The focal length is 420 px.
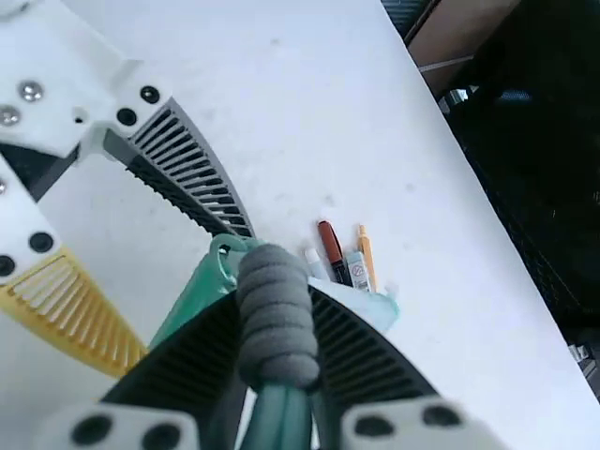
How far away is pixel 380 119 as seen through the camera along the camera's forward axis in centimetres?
48.5

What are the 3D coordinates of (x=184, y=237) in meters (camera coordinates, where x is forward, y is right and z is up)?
(0.341, -0.100, -0.010)

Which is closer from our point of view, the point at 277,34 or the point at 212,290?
the point at 212,290

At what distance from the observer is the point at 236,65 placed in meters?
0.42

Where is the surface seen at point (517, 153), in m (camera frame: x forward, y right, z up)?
(0.658, 0.323, 0.112)

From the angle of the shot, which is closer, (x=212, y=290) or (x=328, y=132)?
(x=212, y=290)

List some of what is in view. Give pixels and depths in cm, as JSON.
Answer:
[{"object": "stationery", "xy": [339, 258], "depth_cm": 38.5}]

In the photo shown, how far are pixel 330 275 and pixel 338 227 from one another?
50 millimetres

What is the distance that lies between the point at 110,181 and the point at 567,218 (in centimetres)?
59.7

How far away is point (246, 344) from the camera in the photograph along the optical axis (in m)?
0.10

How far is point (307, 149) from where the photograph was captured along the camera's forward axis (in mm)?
426

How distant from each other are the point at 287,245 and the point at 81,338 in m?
0.26

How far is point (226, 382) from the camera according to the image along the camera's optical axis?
0.300 ft

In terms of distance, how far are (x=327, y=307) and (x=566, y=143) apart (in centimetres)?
58.9

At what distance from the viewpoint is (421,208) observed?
0.46 m

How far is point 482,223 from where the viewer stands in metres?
0.50

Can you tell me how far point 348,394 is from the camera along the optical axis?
0.281ft

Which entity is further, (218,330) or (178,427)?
(218,330)
